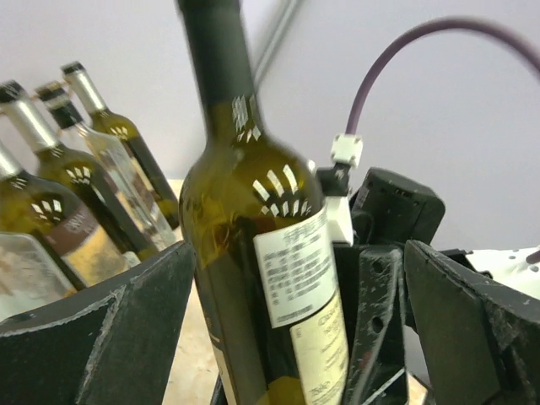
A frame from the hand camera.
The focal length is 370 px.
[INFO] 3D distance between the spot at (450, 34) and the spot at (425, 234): 21.5 inches
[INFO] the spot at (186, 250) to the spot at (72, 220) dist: 10.3 inches
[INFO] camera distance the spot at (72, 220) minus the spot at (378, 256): 5.5 inches
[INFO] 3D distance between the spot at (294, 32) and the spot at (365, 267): 30.2 inches
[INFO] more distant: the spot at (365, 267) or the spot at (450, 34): the spot at (450, 34)
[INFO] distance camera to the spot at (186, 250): 5.6 inches
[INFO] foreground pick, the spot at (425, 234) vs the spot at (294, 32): the spot at (425, 234)
